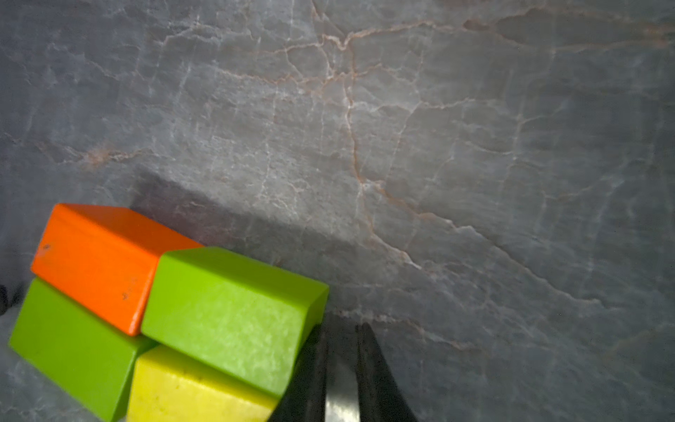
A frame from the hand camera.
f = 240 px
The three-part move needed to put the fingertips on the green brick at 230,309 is 36 mm to the left, 24 mm up and 7 mm back.
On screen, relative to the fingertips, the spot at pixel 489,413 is lower.
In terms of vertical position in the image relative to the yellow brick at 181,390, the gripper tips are further up.
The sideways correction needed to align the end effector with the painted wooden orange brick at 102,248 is 93 mm to the left.
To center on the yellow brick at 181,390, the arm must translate left.
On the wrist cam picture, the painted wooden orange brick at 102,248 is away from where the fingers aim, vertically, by 33 mm up.
